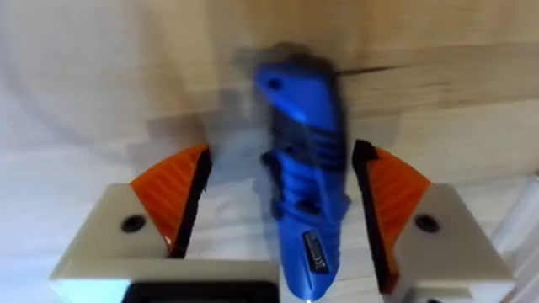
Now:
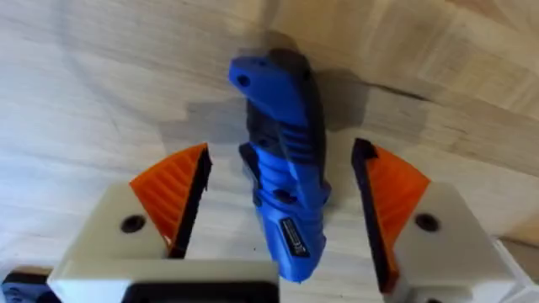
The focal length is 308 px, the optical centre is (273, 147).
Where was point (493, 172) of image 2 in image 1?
[494, 112]
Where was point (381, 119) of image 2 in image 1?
[354, 103]
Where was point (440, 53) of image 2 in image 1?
[386, 17]
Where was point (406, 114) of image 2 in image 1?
[377, 89]
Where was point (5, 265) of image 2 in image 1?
out of view
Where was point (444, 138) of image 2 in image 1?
[427, 97]
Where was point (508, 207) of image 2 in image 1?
[526, 139]
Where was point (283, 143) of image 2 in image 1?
moved
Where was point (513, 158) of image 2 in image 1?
[509, 90]
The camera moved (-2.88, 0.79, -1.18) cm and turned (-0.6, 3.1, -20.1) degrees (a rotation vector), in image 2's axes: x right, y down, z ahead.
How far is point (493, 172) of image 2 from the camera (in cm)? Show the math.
In image 1: (494, 112)
Lens distortion: small
Corrected for the turn = (494, 112) rotated by (0.6, -3.1, 20.1) degrees = (469, 183)
Parallax in x = 469 - 493 = -24 px
Pixels from centre = 469 - 273 = 196 px
Depth = (focal length * move right - pixels from centre * move ahead) / parallax = (308 * (-2.88) - 196 * (-1.18)) / (-24) = (-887.04 - (-231.28)) / (-24) = -655.76 / (-24) = 27.3 cm
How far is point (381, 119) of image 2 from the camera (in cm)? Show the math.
In image 1: (354, 103)
Lens distortion: small
Corrected for the turn = (354, 103) rotated by (0.6, -3.1, 20.1) degrees = (347, 128)
Parallax in x = 347 - 381 = -34 px
Pixels from centre = 347 - 273 = 74 px
Depth = (focal length * move right - pixels from centre * move ahead) / parallax = (308 * (-2.88) - 74 * (-1.18)) / (-34) = (-887.04 - (-87.32)) / (-34) = -799.72 / (-34) = 23.5 cm
